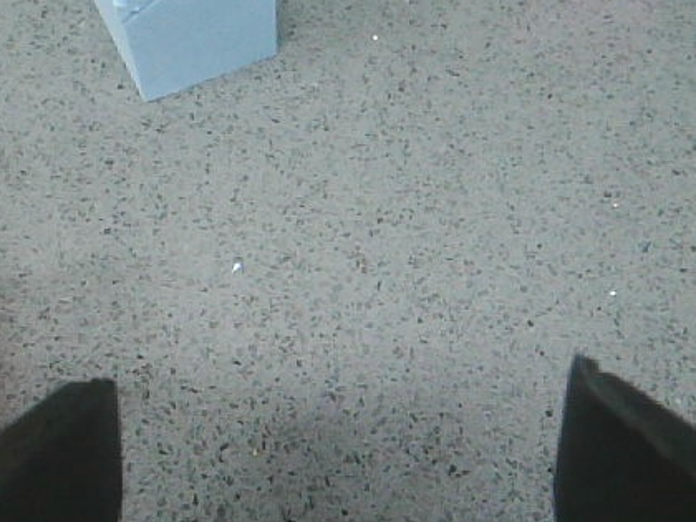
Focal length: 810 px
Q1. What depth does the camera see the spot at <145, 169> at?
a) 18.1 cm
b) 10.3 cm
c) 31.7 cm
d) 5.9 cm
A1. c)

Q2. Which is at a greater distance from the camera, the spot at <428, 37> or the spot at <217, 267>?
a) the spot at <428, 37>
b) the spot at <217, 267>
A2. a)

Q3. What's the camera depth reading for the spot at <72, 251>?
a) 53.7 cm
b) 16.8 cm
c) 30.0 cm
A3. c)

